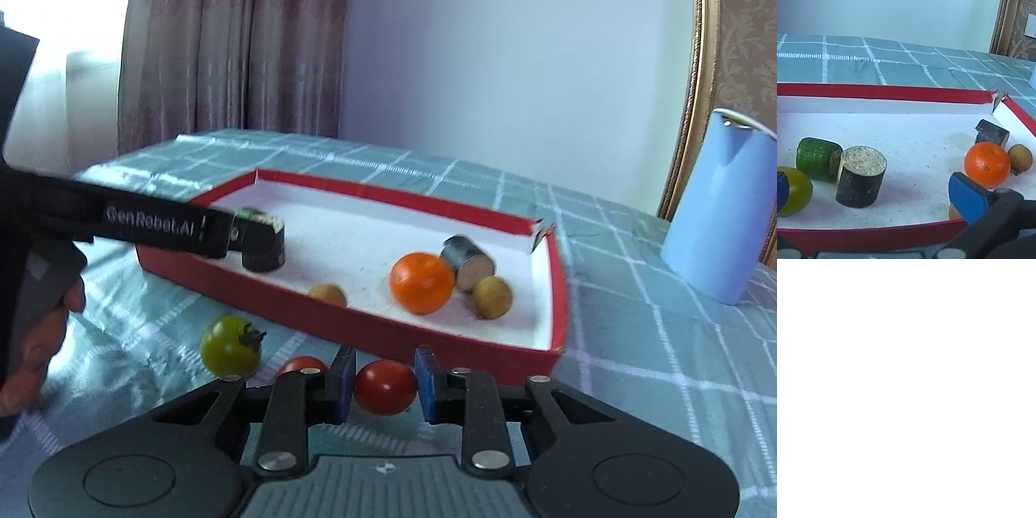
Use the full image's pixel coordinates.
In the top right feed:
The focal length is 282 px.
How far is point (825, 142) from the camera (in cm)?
21.9
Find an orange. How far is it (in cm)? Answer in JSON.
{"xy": [988, 169], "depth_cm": 22.7}
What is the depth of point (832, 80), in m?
0.41
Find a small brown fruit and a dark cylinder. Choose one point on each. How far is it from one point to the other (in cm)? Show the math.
Small brown fruit: pixel (1021, 157), depth ≈ 25.4 cm
Dark cylinder: pixel (861, 181), depth ≈ 18.8 cm
Difference in the image plane ≈ 16.0 cm
Depth difference = 25.4 - 18.8 = 6.6 cm
Total distance = √(difference in the image plane² + depth difference²) = √(16.0² + 6.6²) = 17.3 cm
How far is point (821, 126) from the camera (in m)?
0.29
